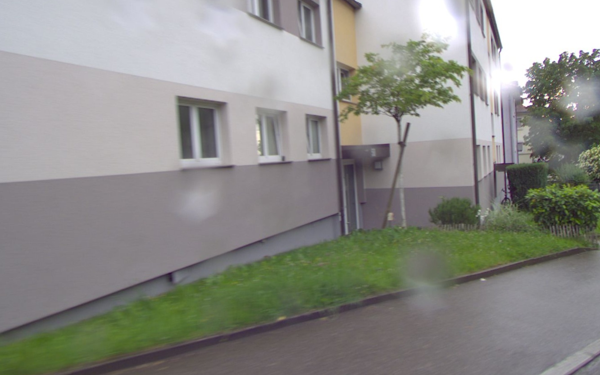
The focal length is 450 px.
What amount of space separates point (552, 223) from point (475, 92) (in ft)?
15.4

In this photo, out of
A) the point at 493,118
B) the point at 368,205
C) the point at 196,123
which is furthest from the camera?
the point at 493,118

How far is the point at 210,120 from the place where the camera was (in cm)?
814

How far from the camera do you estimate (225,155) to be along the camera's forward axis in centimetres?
797

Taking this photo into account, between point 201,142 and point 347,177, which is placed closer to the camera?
point 201,142

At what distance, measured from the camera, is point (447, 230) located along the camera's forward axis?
9042 mm

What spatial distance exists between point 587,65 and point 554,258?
38433 mm

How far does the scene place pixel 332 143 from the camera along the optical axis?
11.8 meters

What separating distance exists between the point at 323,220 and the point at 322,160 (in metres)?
1.51

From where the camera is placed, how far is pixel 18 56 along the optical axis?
4.68 metres

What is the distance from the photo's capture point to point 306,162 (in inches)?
409

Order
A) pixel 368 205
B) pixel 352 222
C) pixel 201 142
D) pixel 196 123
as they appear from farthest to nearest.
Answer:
pixel 368 205
pixel 352 222
pixel 196 123
pixel 201 142

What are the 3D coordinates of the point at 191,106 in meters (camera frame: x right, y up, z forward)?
(-1.75, 1.26, 7.30)

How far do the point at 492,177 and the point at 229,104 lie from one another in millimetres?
13734

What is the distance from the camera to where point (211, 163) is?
25.1 feet

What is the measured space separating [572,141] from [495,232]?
35.7 metres

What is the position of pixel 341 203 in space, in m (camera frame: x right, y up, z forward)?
(1.13, -0.42, 12.10)

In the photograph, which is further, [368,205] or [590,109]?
[590,109]

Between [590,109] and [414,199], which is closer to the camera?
[414,199]

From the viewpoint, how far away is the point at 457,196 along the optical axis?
36.2 ft

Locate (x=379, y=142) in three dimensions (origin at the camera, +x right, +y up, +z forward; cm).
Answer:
(247, 132, 1367)

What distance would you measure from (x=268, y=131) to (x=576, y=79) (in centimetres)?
4107

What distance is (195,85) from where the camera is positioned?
7.03m
